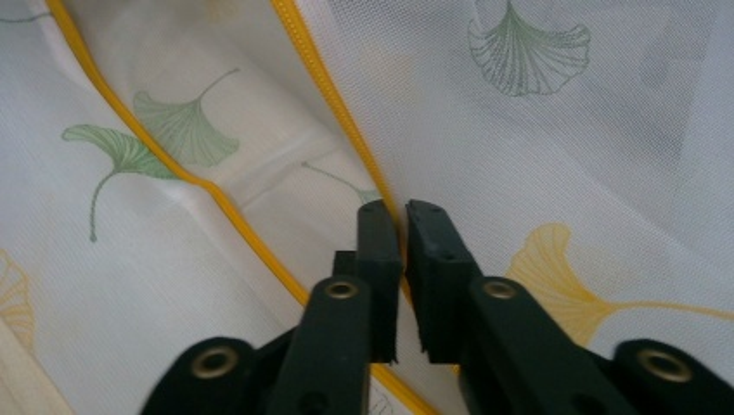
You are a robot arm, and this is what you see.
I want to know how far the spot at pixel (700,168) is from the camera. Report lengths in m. Approximately 0.189 meters.
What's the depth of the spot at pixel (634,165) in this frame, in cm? Approximately 18.7 centimeters.
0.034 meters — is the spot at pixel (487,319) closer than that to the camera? No.
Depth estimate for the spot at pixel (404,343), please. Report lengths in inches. Approximately 5.2 inches.
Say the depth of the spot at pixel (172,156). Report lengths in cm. Approximately 17.6 centimeters.
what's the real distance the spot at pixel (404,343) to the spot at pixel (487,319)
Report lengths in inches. Approximately 2.9 inches.
